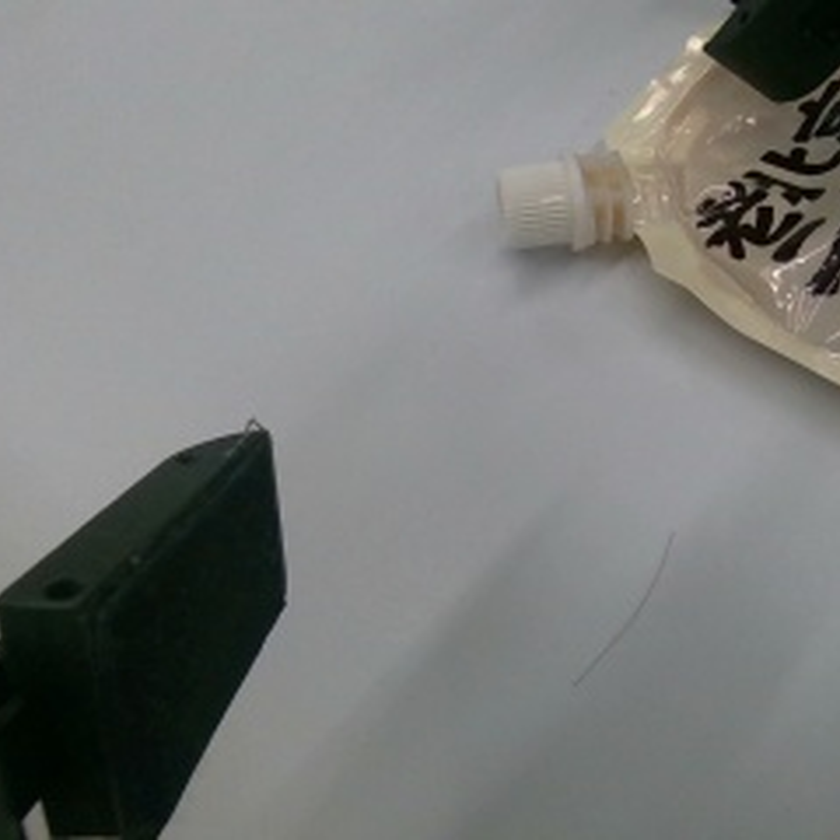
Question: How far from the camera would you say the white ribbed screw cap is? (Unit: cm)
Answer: 15.8 cm

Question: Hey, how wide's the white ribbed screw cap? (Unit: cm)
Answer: 1.8 cm

